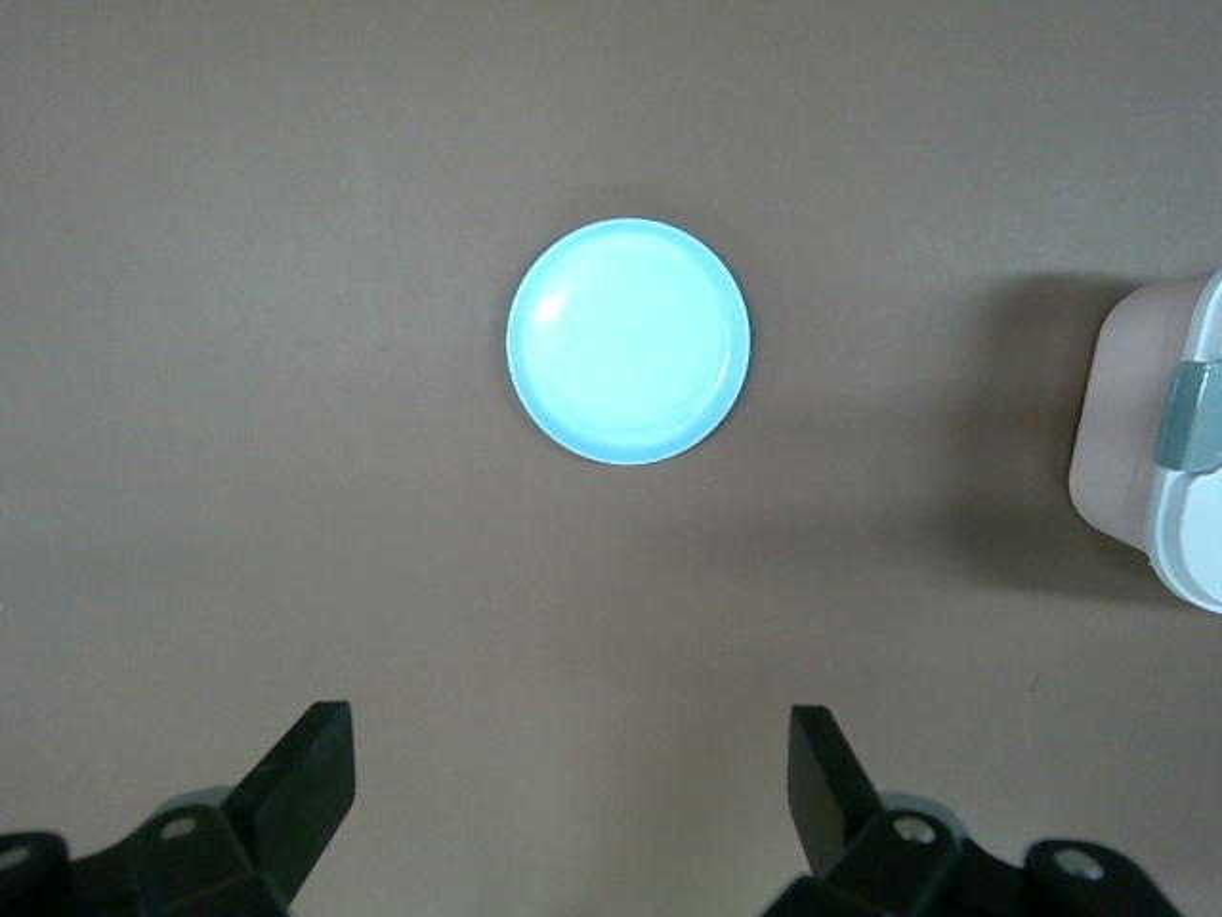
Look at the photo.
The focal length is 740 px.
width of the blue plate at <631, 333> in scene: 18.5 cm
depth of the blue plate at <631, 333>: 57.7 cm
